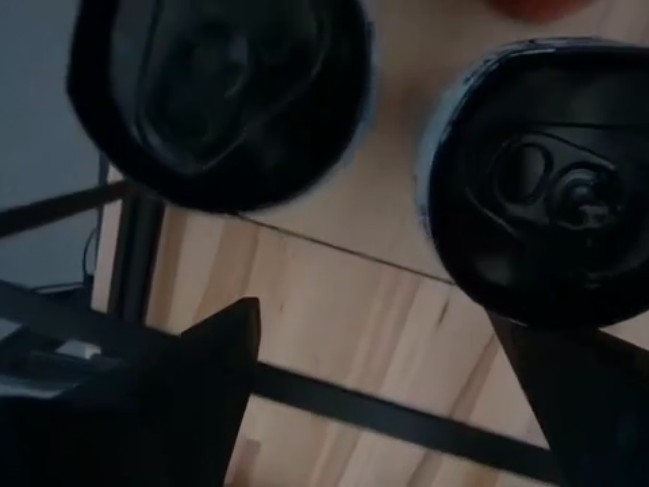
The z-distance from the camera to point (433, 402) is 318 mm.
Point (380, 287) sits 299 mm from the camera.
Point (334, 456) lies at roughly 343 mm from the camera.
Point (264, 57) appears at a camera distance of 77 mm.
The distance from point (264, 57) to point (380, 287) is 236 mm.
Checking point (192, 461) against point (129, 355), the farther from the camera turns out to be point (129, 355).
